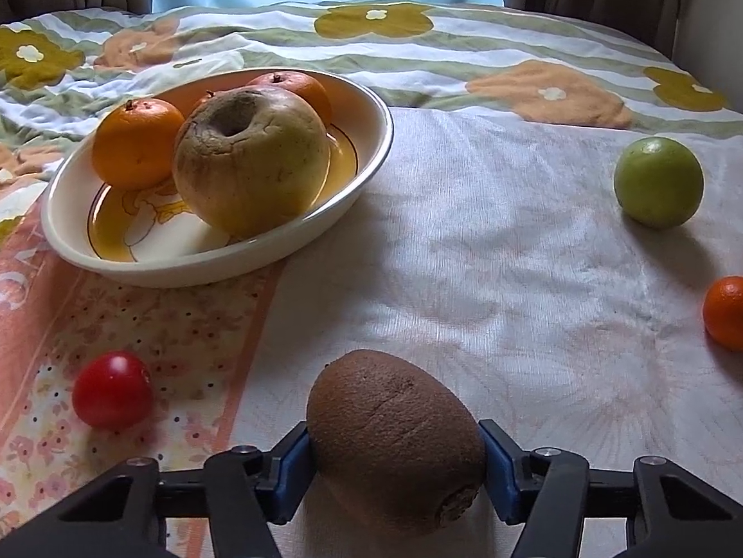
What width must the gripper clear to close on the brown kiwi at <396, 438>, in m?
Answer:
0.043
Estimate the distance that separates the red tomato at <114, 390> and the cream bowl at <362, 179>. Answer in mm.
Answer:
134
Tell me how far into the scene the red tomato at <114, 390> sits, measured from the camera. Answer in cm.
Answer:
15.3
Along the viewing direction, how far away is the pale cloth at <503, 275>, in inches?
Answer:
8.5
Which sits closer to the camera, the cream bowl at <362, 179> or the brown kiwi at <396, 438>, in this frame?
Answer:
brown kiwi
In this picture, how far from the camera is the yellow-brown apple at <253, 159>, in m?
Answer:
0.177
